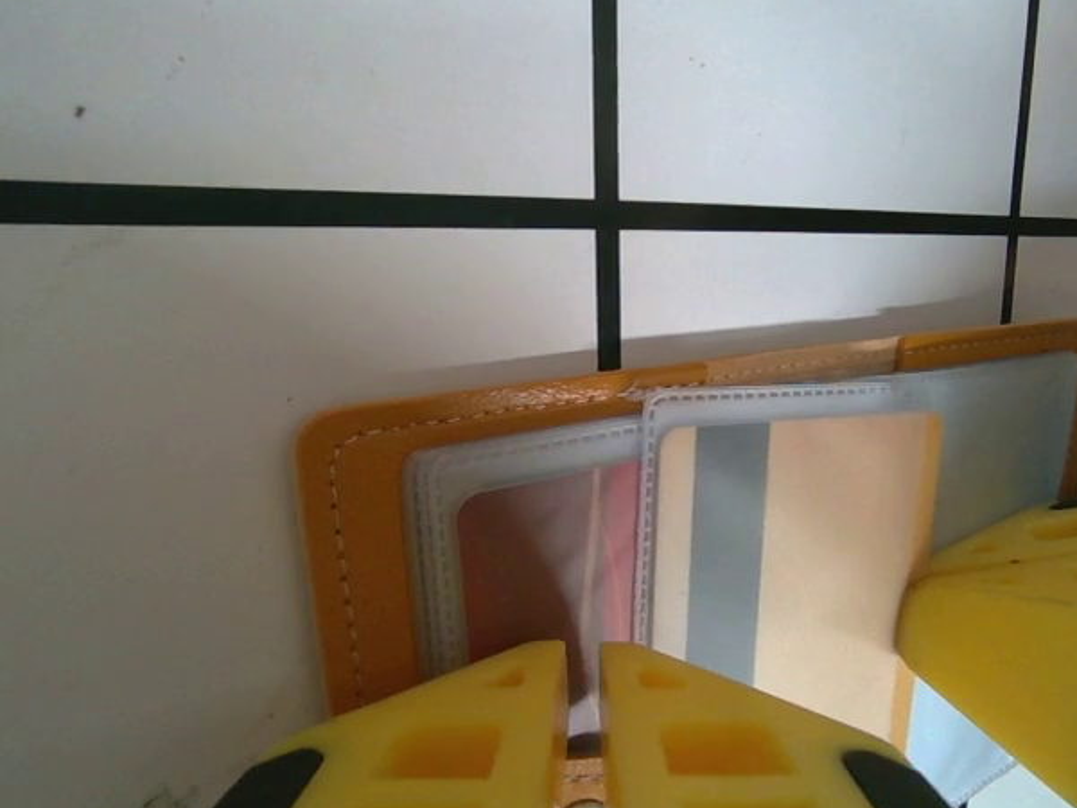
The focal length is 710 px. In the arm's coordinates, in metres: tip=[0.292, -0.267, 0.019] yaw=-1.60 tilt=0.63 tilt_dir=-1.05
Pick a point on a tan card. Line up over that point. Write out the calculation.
Tan card: at (808, 535)
Going straight down, the gripper lands at: (574, 667)
Offset right in the image ≈ 0.040 m
Offset up in the image ≈ 0.012 m
Image right, in the arm's axes = (cos(yaw), sin(yaw)) = (cos(-1.60), sin(-1.60)) = (-0.029, -1.000)
Image up, in the arm's axes = (-sin(yaw), cos(yaw)) = (1.000, -0.029)
Move = offset right × image right + offset up × image up = 0.040 × (-0.029, -1.000) + 0.012 × (1.000, -0.029) = (0.011, -0.040) m
Goal = tip + move = (0.292, -0.267) + (0.011, -0.040) = (0.303, -0.307) m
Length of the move = √(0.011² + (-0.040)²) = 0.041 m
Lined up to begin with (within 0.02 m)? 0.041 ≥ 0.02, so no
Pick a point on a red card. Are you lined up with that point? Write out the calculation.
Red card: at (539, 555)
Going straight down, the gripper lands at: (574, 667)
Offset right in the image ≈ -0.004 m
Offset up in the image ≈ 0.016 m
Image right, in the arm's axes = (cos(yaw), sin(yaw)) = (cos(-1.60), sin(-1.60)) = (-0.029, -1.000)
Image up, in the arm's axes = (-sin(yaw), cos(yaw)) = (1.000, -0.029)
Move = offset right × image right + offset up × image up = -0.004 × (-0.029, -1.000) + 0.016 × (1.000, -0.029) = (0.016, 0.004) m
Goal = tip + move = (0.292, -0.267) + (0.016, 0.004) = (0.308, -0.263) m
Length of the move = √(0.016² + 0.004²) = 0.016 m
Lined up (within 0.02 m)? 0.016 < 0.02, so yes
